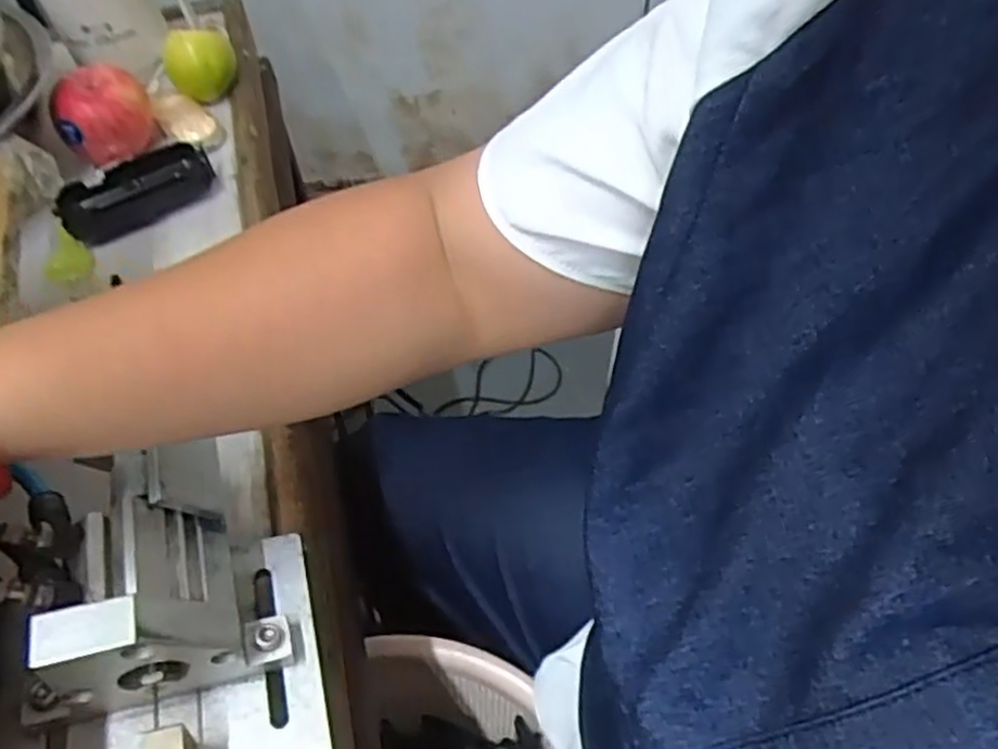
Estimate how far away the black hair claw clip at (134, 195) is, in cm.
57.0
